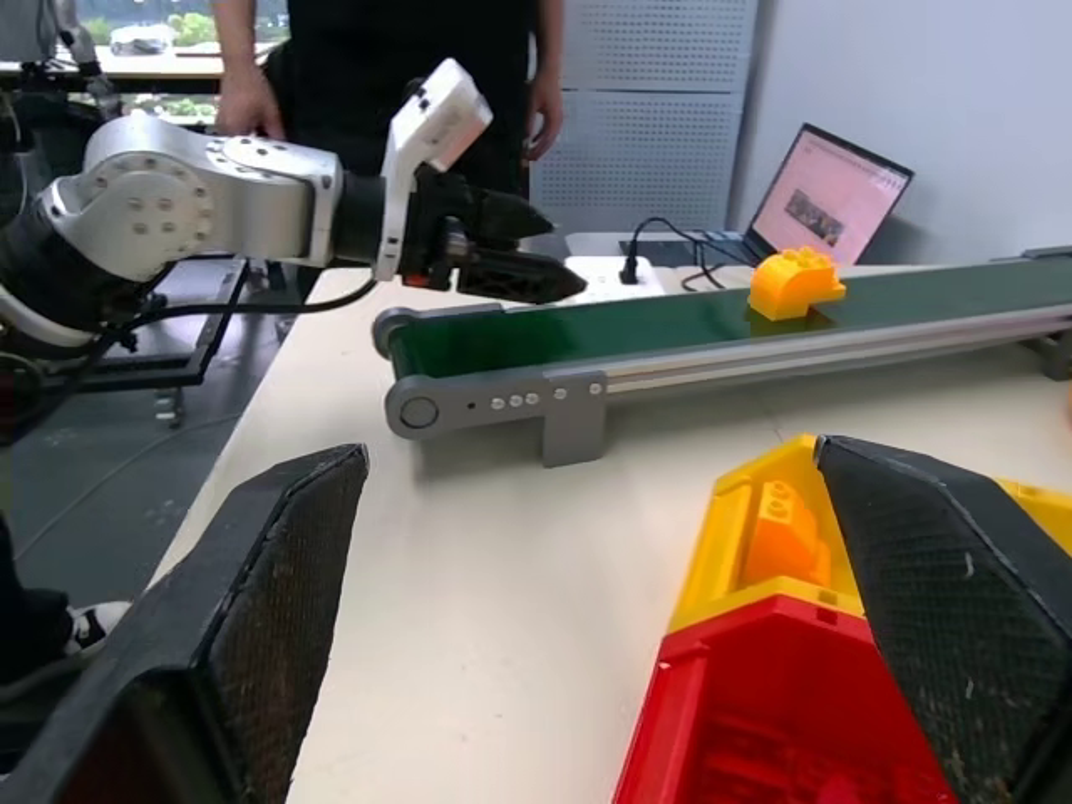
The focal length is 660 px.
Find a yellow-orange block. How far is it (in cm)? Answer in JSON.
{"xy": [794, 280], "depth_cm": 46.7}
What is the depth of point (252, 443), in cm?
44.4
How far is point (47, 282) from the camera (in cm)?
31.5
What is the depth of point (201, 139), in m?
0.32
